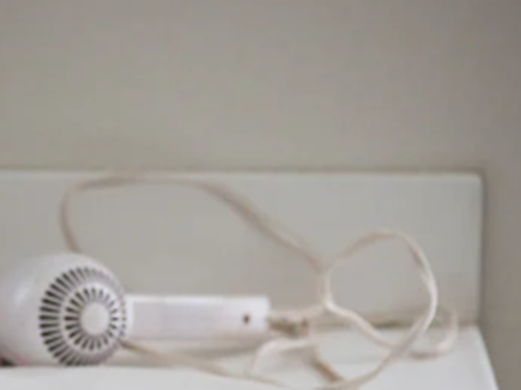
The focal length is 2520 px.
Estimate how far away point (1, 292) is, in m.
1.470
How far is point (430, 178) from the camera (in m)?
1.605
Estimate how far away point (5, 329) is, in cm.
147.3
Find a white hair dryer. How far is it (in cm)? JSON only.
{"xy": [93, 312], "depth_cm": 147.9}
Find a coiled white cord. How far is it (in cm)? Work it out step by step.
Location: (309, 314)
Opposite edges: (60, 204), (449, 349)
Apparent size = √((449 − 60)² + (349 − 204)²) = 415 px
Real size ≈ 25.7 cm
Depth = focal length × real size / apparent size = 2520 × 25.7 / 415 = 156.1 cm
